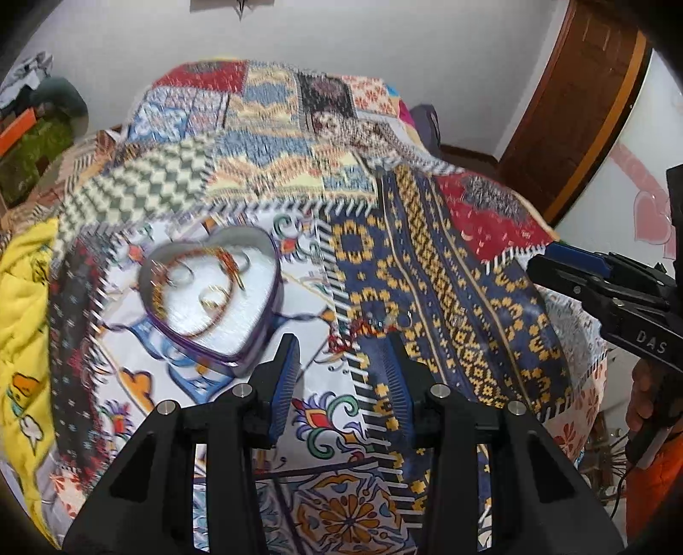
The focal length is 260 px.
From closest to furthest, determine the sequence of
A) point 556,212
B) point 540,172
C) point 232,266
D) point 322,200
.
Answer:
point 232,266 < point 322,200 < point 556,212 < point 540,172

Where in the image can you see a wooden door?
[585, 94]

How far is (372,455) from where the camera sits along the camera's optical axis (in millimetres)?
127

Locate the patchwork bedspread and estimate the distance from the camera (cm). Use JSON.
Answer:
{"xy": [448, 278], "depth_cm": 23.8}

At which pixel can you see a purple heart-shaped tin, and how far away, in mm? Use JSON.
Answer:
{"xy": [239, 342], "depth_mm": 129}

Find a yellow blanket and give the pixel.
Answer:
[21,308]

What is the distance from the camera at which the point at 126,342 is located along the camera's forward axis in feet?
0.432

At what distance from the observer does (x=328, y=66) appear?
3.541 feet

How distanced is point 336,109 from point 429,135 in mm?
1001

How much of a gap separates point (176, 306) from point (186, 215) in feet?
0.319

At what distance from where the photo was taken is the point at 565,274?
0.378 feet

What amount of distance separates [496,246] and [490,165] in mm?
2168

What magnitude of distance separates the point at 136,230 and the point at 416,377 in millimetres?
243

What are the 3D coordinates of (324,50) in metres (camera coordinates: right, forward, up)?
(-0.095, 0.989, 1.174)

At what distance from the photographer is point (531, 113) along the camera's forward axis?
1.313 meters

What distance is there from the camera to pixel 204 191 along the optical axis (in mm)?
215

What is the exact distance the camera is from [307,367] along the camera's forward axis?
0.160 m

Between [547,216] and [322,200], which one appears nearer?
[322,200]

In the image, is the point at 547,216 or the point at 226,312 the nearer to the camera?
the point at 226,312

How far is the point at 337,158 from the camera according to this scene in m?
0.285

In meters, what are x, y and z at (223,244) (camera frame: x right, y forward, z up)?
(-0.086, 0.176, 0.022)
